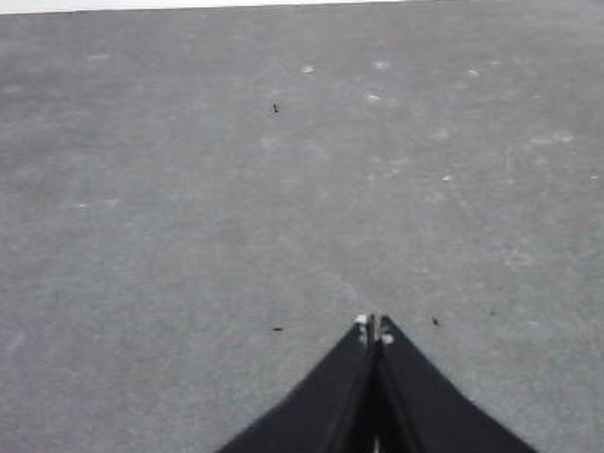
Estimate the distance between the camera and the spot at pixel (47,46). 644 millimeters
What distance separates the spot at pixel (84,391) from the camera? 290 millimeters
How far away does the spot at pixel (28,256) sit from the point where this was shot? 371 millimeters
